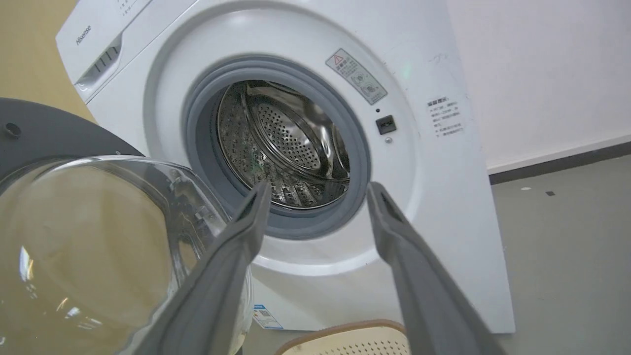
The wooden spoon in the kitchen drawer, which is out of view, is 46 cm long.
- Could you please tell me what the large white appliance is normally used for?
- Washing clothes
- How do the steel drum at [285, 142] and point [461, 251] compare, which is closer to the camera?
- point [461, 251]
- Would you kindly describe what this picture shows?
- A white front-loading washing machine stands with its round door open and its metal drum visible, with two gripper fingers in the foreground and part of a beige perforated item at the bottom.
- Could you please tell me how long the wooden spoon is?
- The wooden spoon is 46 cm long.
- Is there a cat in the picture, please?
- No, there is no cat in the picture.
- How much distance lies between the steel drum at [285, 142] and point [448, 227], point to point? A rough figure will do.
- approx. 54 centimeters
